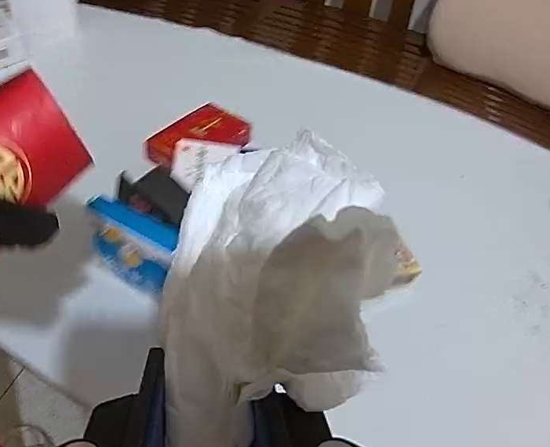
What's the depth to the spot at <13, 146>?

6.2 inches.

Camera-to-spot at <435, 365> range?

12.7 inches.

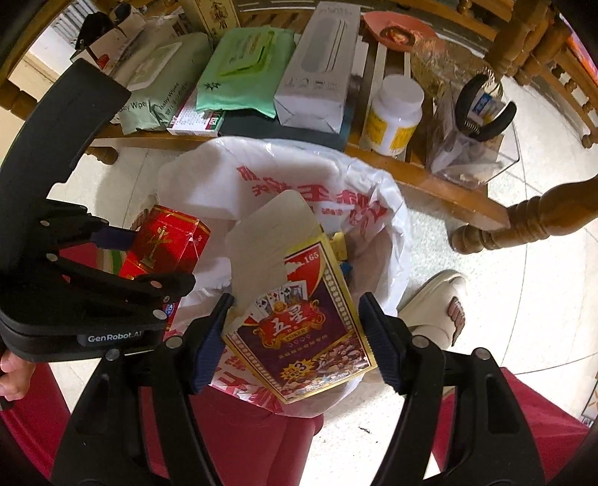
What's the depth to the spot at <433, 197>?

9.1 inches.

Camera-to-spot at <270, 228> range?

4.7 inches.

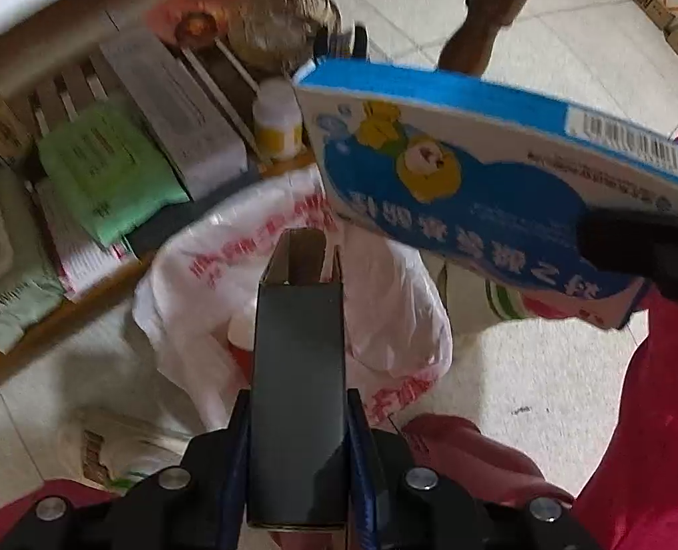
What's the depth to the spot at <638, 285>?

3.6 inches.

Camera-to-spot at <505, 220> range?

4.2 inches.

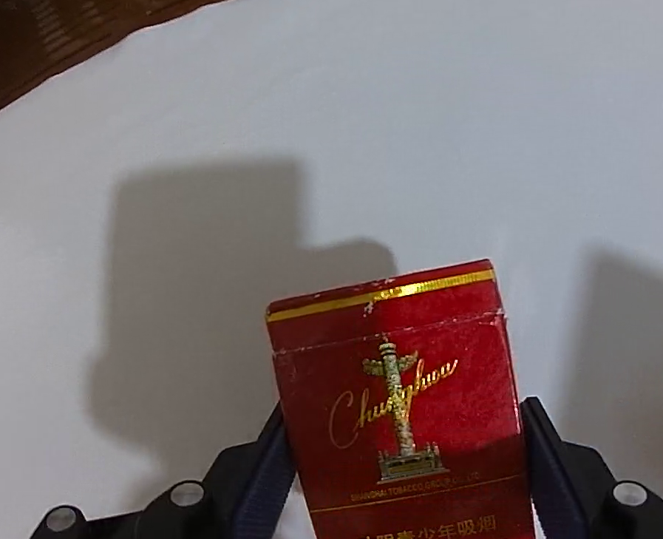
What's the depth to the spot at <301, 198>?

7.9 inches.

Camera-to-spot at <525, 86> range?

7.6 inches.

